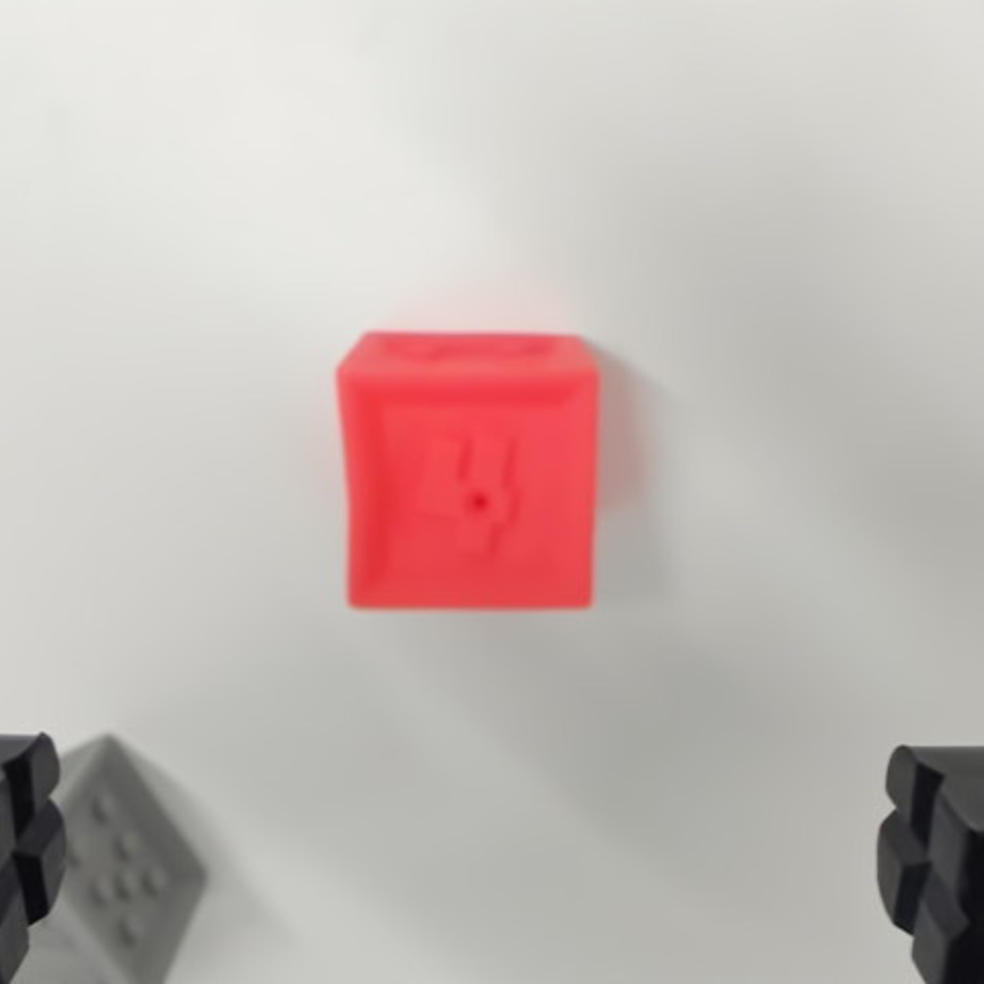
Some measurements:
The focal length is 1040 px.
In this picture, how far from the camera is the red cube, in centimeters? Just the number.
21.9
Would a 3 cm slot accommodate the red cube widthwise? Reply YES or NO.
NO
